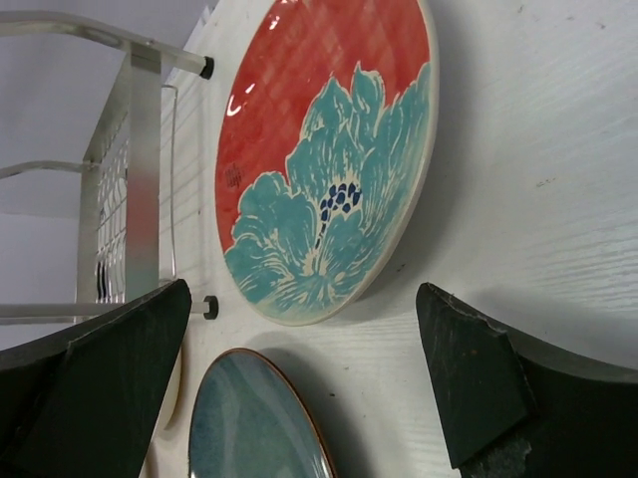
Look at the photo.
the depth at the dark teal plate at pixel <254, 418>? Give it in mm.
Around 286 mm.
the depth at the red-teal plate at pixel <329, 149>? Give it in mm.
Around 235 mm.
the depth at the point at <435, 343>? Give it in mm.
Around 128 mm.
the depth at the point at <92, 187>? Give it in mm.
Around 673 mm.
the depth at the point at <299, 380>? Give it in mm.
Around 262 mm.
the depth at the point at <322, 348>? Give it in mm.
Around 245 mm.
